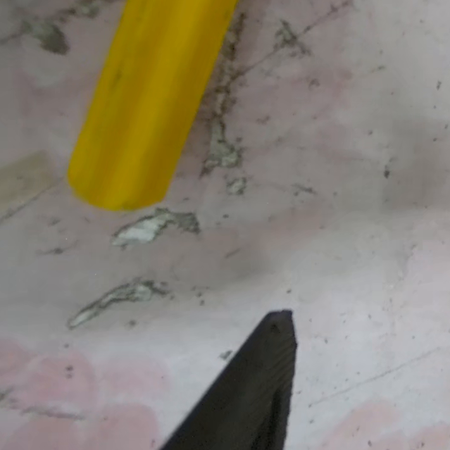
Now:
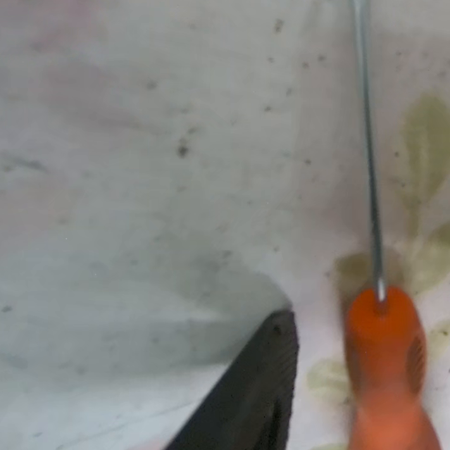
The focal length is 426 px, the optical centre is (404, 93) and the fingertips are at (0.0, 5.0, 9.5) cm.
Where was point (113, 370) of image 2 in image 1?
[344, 341]
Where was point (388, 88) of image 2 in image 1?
out of view
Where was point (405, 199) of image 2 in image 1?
out of view
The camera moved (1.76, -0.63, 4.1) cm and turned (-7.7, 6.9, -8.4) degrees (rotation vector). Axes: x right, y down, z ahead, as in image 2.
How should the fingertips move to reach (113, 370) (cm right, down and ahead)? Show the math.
Same point in image 1: (344, 341)
Lens distortion: small
Without the rotation = (344, 341) rotated by (7.7, -6.9, 8.4) degrees = (266, 261)
Shift in x = 266 - 113 = 153 px
Pixels from centre = 266 - 404 = -138 px
Depth = (focal length * move right - pixels from centre * move ahead) / shift = (426 * 1.76 - (-138) * 4.1) / 153 = (749.76 - (-565.8)) / 153 = 1315.56 / 153 = 8.6 cm
Right of the camera ~ -5.9 cm
Down from the camera ~ 5.3 cm
Offset = (right, down, depth) - fingertips = (-5.9, 5.3, 8.6) - (0.0, 5.0, 9.5) = (-5.9, 0.3, -0.9) cm
Between the fingers? no
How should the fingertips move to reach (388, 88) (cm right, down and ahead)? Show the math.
Same point in image 1: out of view, so can't triangulate
Depth ~ 8.2 cm
Right of the camera = (x - centre x) * depth / focal length = (388 - 404) * 8.2 / 426 = -0.3 cm
Down from the camera = (y - centre y) * depth / focal length = (88 - 93) * 8.2 / 426 = -0.1 cm
Offset = (right, down, depth) - fingertips = (-0.3, -0.1, 8.2) - (0.0, 5.0, 9.5) = (-0.3, -5.1, -1.3) cm
Between the fingers? no
